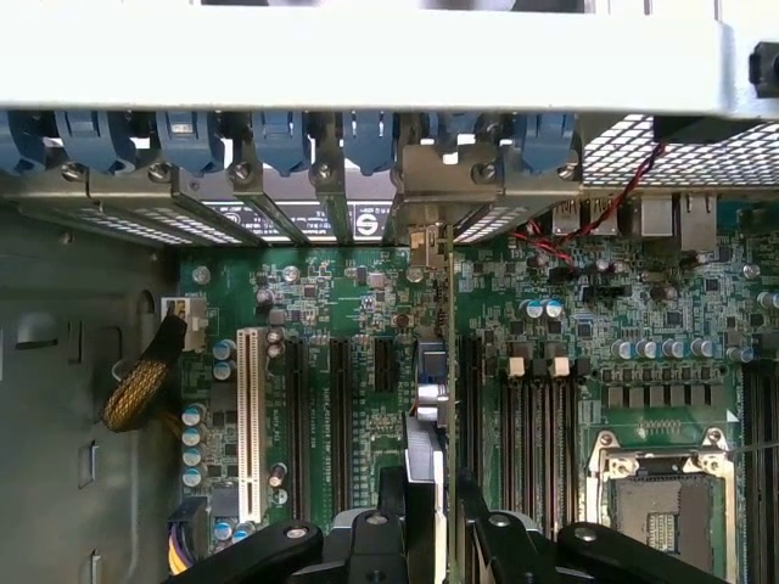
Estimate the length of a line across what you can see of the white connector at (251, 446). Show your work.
Actual size ≈ 8.6 cm
Opposite edges: (251, 327), (251, 521)
Size in the image = 521 - 327 = 194 px
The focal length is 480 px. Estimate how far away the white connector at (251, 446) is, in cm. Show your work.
Depth = focal length * actual size / size in the image = 480 * 8.6 / 194 = 21.3 cm
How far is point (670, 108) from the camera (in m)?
0.080
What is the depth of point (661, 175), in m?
0.183
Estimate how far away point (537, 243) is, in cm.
22.4
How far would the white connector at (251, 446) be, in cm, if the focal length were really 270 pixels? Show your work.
Depth = focal length * actual size / size in the image = 270 * 8.6 / 194 = 12.0 cm
